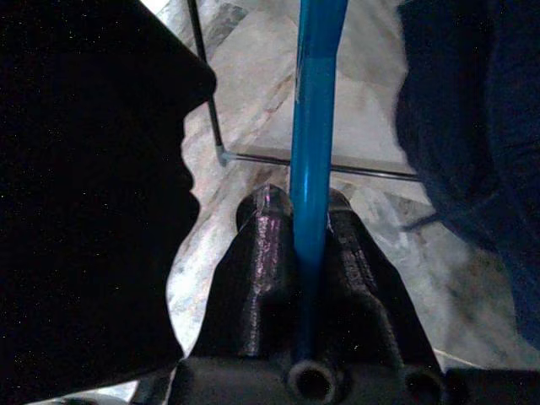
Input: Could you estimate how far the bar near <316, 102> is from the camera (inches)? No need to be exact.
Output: About 3 inches.
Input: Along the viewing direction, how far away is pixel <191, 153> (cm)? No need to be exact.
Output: About 88 centimetres.
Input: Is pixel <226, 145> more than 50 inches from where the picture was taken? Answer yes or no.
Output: No.
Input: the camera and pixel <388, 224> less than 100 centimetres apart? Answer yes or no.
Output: Yes.
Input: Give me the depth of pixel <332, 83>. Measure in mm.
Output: About 67 millimetres.
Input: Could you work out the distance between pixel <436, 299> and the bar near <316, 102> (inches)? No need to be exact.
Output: About 28 inches.
